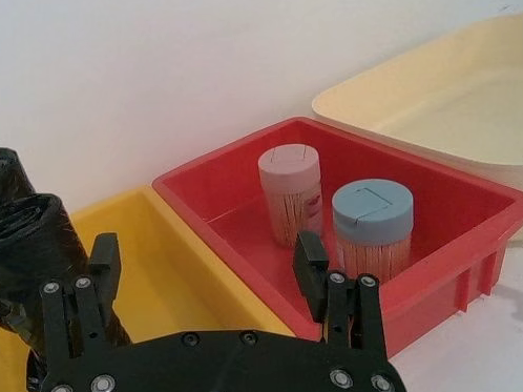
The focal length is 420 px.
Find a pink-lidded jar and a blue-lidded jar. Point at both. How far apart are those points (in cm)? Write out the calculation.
Pink-lidded jar: pixel (289, 190), depth ≈ 32.1 cm
Blue-lidded jar: pixel (373, 222), depth ≈ 24.7 cm
Offset in the image plane ≈ 4.1 cm
Depth offset = 32.1 − 24.7 = 7.4 cm
Straight-line distance = √(offset in the image plane² + depth offset²) = √(4.1² + 7.4²) = 8.5 cm
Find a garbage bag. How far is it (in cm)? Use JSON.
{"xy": [25, 241], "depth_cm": 17.3}
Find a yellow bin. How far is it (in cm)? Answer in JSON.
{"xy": [172, 270], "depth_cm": 36.4}
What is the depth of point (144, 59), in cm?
41.2
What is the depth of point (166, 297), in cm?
33.8
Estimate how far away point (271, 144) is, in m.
0.428
